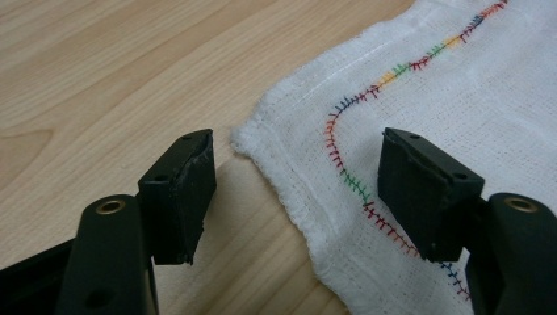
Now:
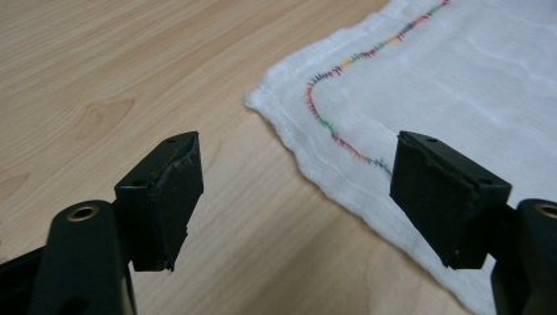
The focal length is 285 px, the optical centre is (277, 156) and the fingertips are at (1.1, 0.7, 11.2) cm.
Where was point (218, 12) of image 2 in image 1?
out of view
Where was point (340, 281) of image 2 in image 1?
out of view
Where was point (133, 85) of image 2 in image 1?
[53, 105]
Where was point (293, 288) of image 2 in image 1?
out of view
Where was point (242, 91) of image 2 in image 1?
[221, 121]
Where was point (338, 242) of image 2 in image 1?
out of view
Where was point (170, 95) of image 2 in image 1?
[111, 124]
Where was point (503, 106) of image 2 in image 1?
out of view
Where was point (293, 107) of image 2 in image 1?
[306, 155]
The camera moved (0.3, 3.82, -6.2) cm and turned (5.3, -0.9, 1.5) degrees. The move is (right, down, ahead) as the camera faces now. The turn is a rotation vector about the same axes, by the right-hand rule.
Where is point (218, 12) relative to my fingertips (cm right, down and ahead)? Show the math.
In image 1: out of view, so can't triangulate
Depth by eye ~ 21.3 cm
Right of the camera = (x - centre x) * depth / focal length = (218 - 277) * 21.3 / 285 = -4.4 cm
Down from the camera = (y - centre y) * depth / focal length = (12 - 156) * 21.3 / 285 = -10.8 cm
From the fingertips = (right, down, depth) - fingertips = (-4.4, -10.8, 21.3) - (1.1, 0.7, 11.2) = (-5.5, -11.5, 10.1) cm
Between the fingers? no
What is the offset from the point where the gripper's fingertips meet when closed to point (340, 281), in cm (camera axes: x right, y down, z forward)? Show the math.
In image 1: out of view, so can't triangulate
Depth by eye ~ 12.4 cm
Right of the camera = (x - centre x) * depth / focal length = (340 - 277) * 12.4 / 285 = 2.7 cm
Down from the camera = (y - centre y) * depth / focal length = (281 - 156) * 12.4 / 285 = 5.4 cm
From the fingertips = (right, down, depth) - fingertips = (2.7, 5.4, 12.4) - (1.1, 0.7, 11.2) = (1.6, 4.7, 1.2) cm
Between the fingers? no
